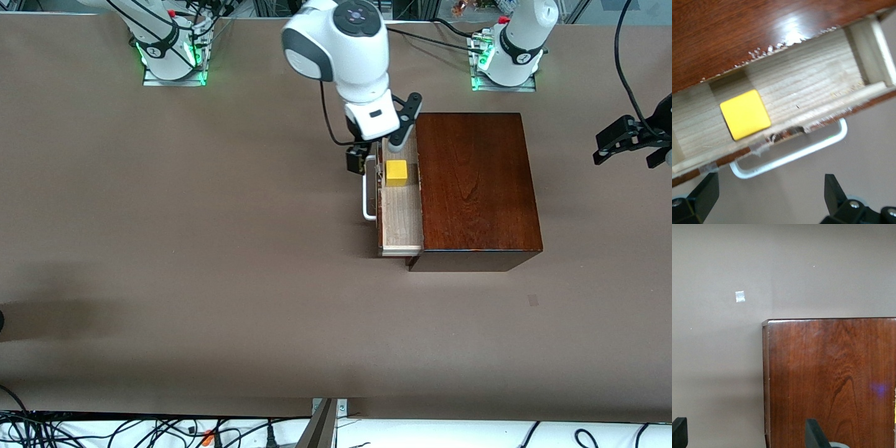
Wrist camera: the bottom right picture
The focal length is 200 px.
Which way should I jog the tool to line it up with the box at x=830, y=387, left or right? right
Tell me whether the jaws would still fall short of the box at x=830, y=387 once pushed 0.3 meters along their axis. no
